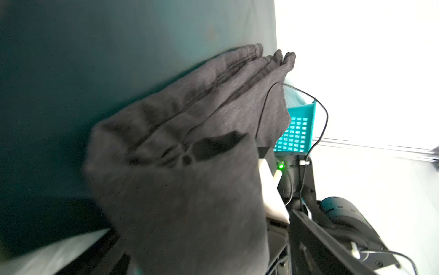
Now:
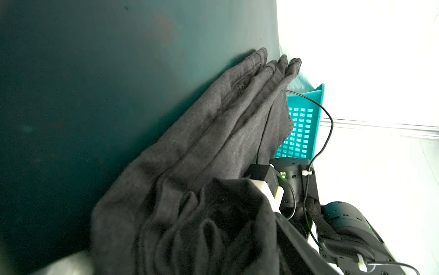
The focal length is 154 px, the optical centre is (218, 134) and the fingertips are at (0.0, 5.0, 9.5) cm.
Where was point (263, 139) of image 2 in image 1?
[260, 127]
